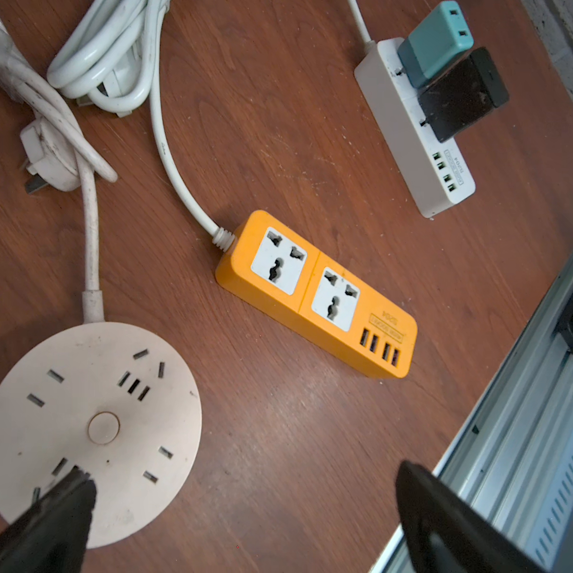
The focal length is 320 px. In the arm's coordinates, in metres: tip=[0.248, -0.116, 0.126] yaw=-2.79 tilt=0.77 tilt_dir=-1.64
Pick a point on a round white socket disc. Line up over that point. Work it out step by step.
Round white socket disc: pixel (90, 431)
Where the gripper would land: (192, 427)
Gap right in the image ≈ -0.049 m
Gap up in the image ≈ 0.002 m
Image right, in the arm's axes = (cos(yaw), sin(yaw)) = (cos(-2.79), sin(-2.79)) = (-0.939, -0.344)
Image up, in the arm's axes = (-sin(yaw), cos(yaw)) = (0.344, -0.939)
Move = gap right × image right + gap up × image up = -0.049 × (-0.939, -0.344) + 0.002 × (0.344, -0.939) = (0.047, 0.015) m
Target = tip + move = (0.248, -0.116) + (0.047, 0.015) = (0.295, -0.101) m
Distance to move = √(0.047² + 0.015²) = 0.049 m
Lined up before moving (within 0.02 m)? 0.049 ≥ 0.02, so no
